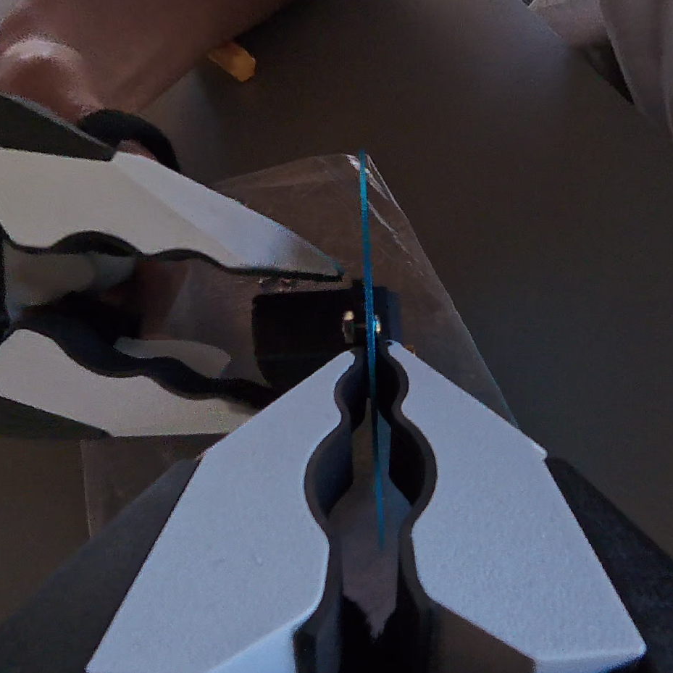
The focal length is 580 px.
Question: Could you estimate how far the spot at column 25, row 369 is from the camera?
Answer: 7.1 inches

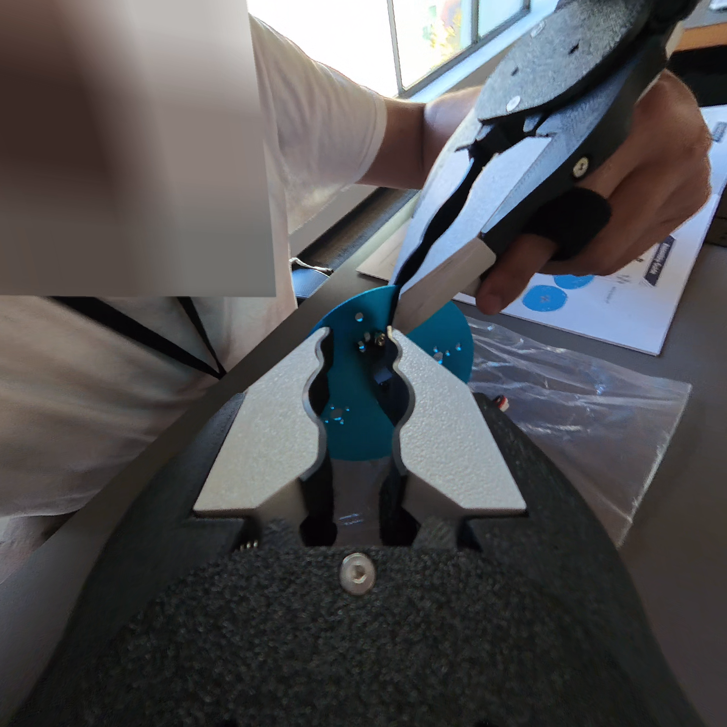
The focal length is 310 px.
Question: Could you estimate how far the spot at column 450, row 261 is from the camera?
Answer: 5.3 inches

